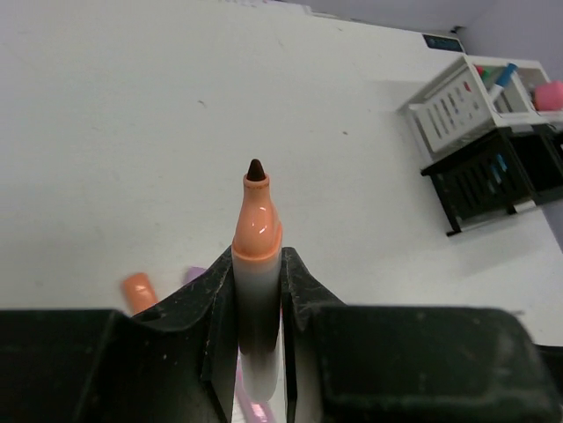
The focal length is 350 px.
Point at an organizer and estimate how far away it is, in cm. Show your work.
Pixel: (452, 112)
Endpoints: (463, 56), (487, 132)
Apparent size = sqrt((487 - 463)**2 + (132 - 56)**2) = 80 px
Real size ~ 10.6 cm
Depth = focal length * real size / apparent size = 350 * 10.6 / 80 = 46.4 cm
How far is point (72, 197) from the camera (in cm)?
33.1
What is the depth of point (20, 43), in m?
0.361
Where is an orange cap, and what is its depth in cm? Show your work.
Pixel: (137, 288)
Endpoints: (126, 298), (151, 286)
Apparent size = sqrt((151 - 126)**2 + (298 - 286)**2) = 28 px
Real size ~ 2.4 cm
Depth = focal length * real size / apparent size = 350 * 2.4 / 28 = 30.0 cm
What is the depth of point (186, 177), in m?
0.383
